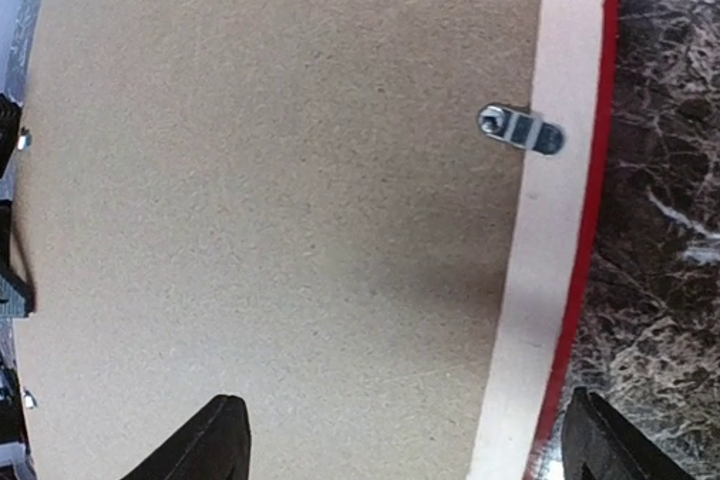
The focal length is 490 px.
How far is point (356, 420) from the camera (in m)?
0.130
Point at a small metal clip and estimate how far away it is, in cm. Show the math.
Position in the image: (525, 131)
Endpoints: (478, 115), (562, 143)
Size in pixels = √((562 - 478)² + (143 - 115)²) = 89 px
Physical size ≈ 2.1 cm
Distance = focal length · physical size / size in pixels = 490 · 2.1 / 89 = 11.6 cm
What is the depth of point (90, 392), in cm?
20.2
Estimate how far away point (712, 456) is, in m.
0.097
